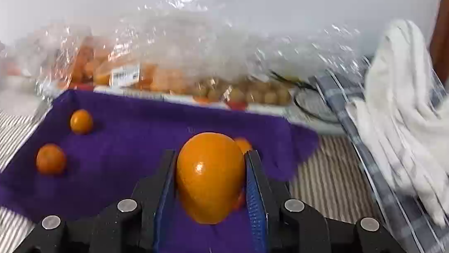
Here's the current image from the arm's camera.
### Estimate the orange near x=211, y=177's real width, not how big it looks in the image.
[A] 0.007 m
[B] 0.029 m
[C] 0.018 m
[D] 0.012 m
B

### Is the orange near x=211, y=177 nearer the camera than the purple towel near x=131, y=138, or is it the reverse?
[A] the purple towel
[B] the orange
B

